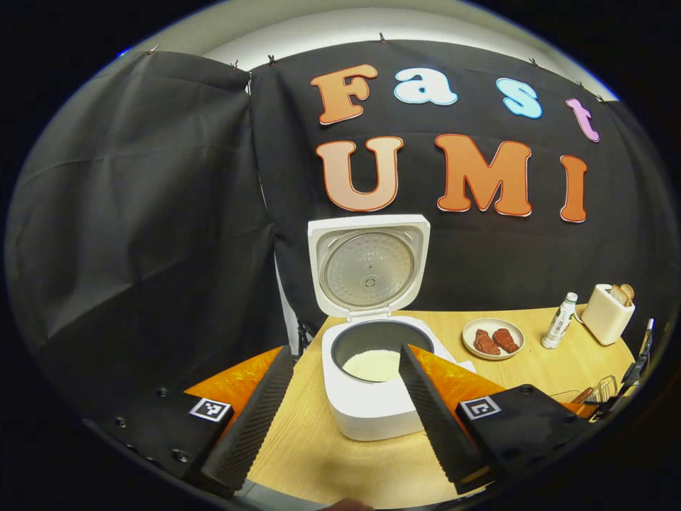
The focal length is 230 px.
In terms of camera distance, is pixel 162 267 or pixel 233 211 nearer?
pixel 162 267

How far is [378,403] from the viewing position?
244mm

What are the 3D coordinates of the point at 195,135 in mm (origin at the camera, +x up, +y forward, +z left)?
(476, 560, 503)

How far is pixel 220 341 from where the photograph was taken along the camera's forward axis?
69.4 cm

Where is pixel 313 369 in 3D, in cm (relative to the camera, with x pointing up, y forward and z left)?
(-34.4, 53.0, 7.3)

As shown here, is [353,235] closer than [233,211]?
Yes

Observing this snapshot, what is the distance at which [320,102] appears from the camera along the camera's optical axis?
734 mm

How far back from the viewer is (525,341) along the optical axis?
463 mm

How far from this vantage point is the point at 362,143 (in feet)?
2.413

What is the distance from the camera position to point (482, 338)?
0.522 meters

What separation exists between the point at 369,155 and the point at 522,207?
57.9 cm

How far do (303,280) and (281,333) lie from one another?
0.346 metres

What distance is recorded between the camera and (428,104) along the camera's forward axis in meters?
0.589

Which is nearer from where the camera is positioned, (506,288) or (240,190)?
(506,288)

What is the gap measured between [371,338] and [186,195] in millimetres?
711

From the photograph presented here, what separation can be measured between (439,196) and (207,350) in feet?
3.261

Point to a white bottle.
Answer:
(560, 321)

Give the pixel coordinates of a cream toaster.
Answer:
(607,314)

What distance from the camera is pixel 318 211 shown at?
0.927m
